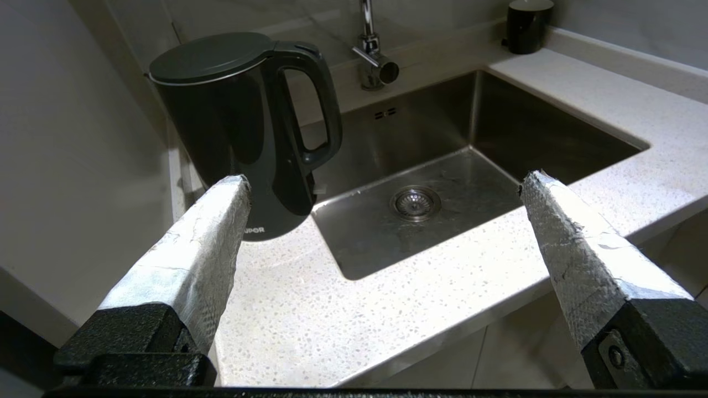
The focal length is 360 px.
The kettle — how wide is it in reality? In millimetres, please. 180 mm
